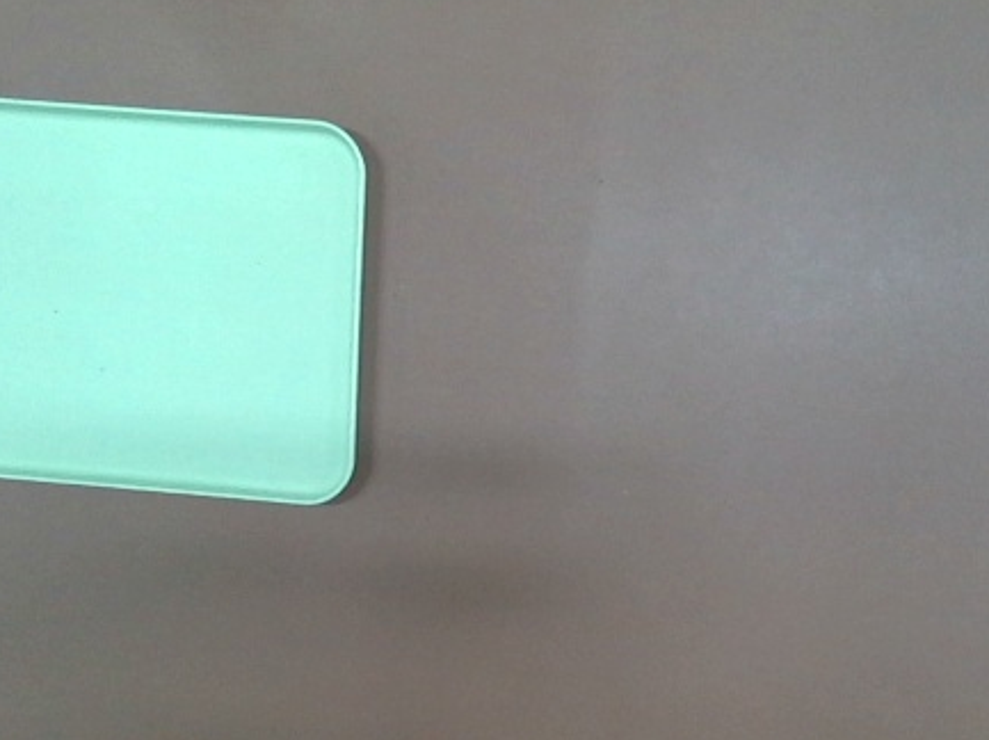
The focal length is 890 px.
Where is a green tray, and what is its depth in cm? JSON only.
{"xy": [110, 293], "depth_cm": 62.8}
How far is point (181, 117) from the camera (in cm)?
60.6
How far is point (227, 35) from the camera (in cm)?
59.9
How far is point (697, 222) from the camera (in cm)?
60.3
